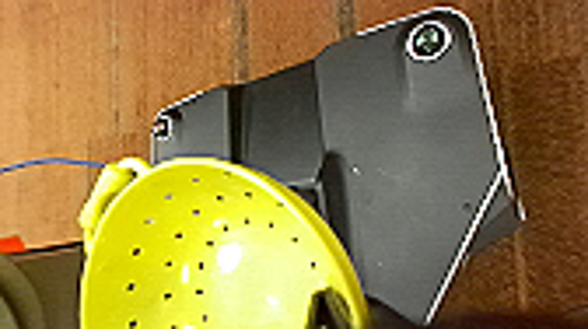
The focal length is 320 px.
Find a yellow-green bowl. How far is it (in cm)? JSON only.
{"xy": [211, 250], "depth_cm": 16.0}
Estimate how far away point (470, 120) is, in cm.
39.6
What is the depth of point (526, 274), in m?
0.597
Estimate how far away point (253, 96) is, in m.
0.620
